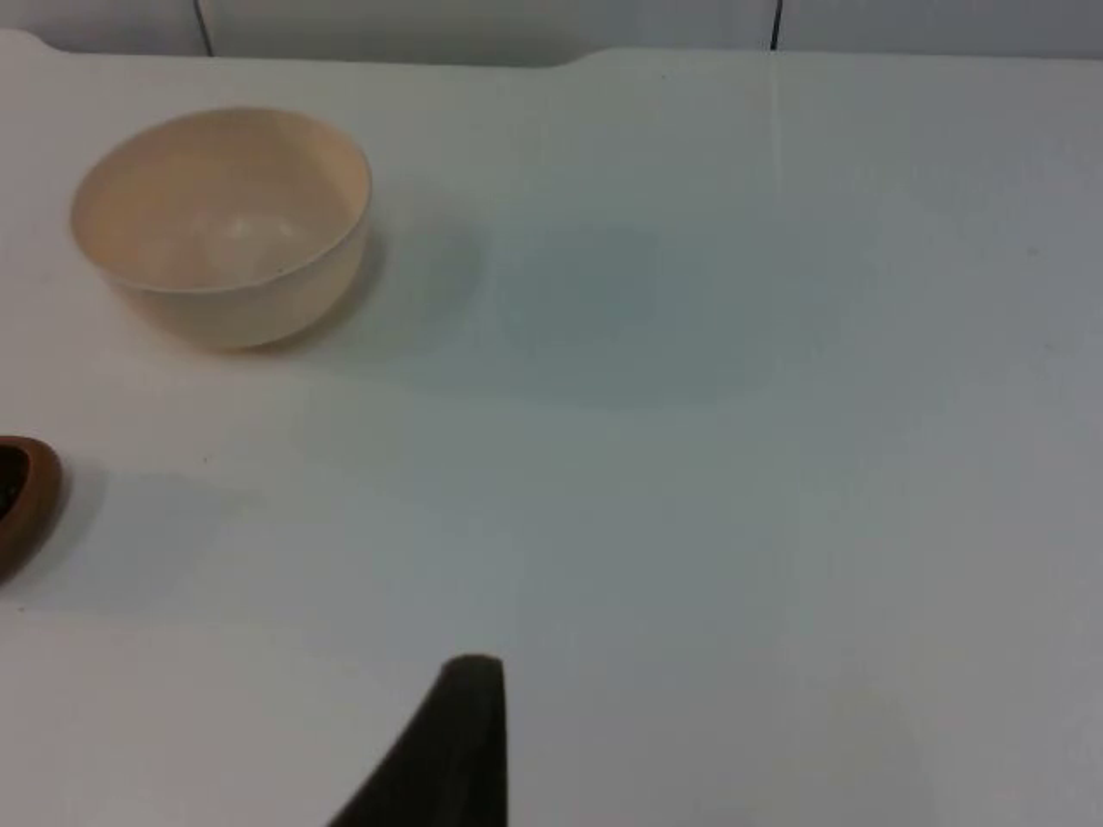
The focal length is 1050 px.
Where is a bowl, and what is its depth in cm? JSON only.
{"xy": [224, 219], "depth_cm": 59.0}
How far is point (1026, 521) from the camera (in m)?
0.463
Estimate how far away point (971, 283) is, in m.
0.565
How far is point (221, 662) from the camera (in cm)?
42.9
